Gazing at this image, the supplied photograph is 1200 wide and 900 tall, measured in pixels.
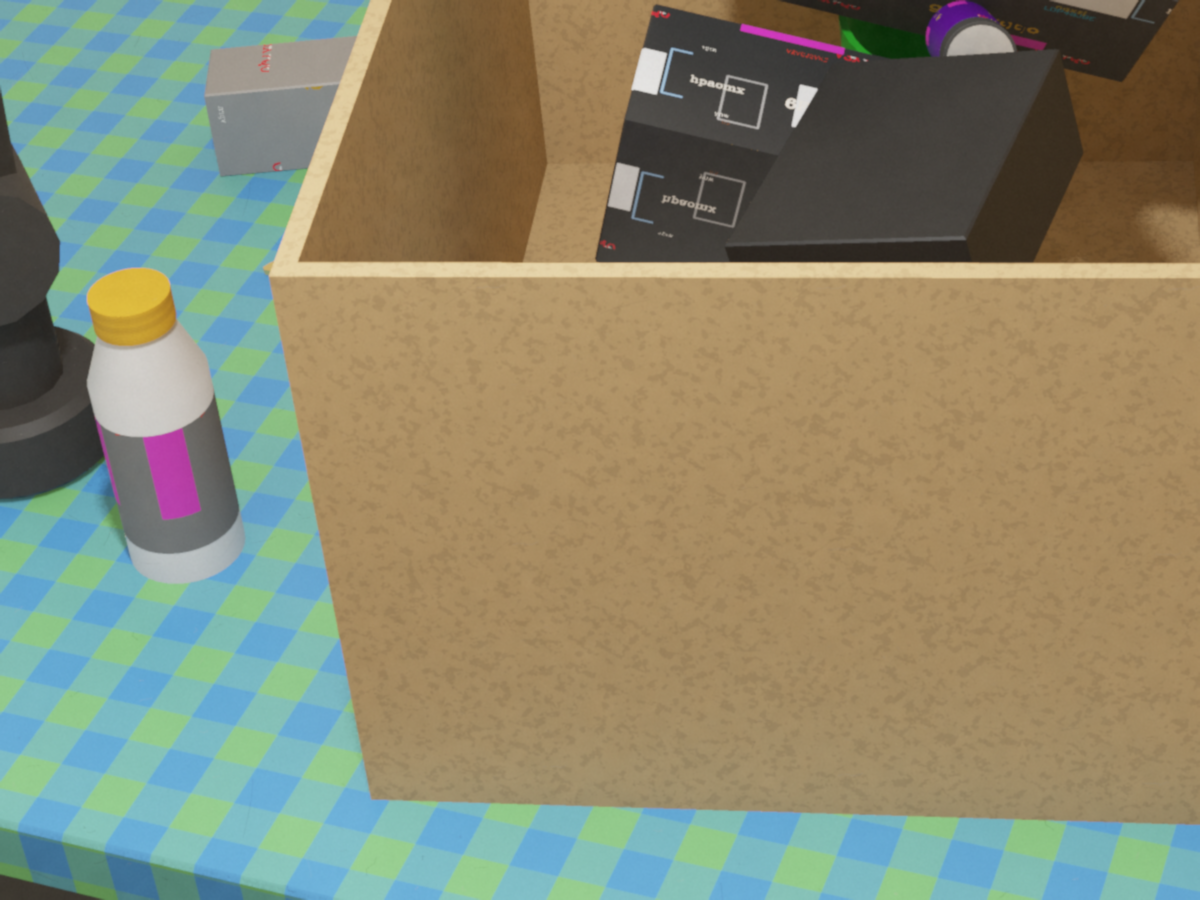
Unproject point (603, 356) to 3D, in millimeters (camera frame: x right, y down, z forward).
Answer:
(1, -28, 813)

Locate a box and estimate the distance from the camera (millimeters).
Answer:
[919,164], 873 millimeters

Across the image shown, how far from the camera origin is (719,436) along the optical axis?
0.827m

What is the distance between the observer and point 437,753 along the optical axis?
928 mm

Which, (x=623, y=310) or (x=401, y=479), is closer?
(x=623, y=310)

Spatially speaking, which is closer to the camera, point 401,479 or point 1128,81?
point 401,479

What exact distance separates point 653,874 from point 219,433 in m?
0.244

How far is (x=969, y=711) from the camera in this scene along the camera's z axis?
2.906 ft

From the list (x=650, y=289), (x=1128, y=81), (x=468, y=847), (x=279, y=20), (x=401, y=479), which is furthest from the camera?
(x=279, y=20)

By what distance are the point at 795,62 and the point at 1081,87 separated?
0.775 feet

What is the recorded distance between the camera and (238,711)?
0.987 meters

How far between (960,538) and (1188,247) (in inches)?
14.13

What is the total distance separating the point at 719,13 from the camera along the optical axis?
46.68 inches

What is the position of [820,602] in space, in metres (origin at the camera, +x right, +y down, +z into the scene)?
(0.069, 0.048, 0.864)

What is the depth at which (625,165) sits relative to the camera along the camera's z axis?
0.980 meters

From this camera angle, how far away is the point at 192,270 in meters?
1.208

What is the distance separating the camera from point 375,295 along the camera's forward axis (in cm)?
80.9

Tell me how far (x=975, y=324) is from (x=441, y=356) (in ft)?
0.518
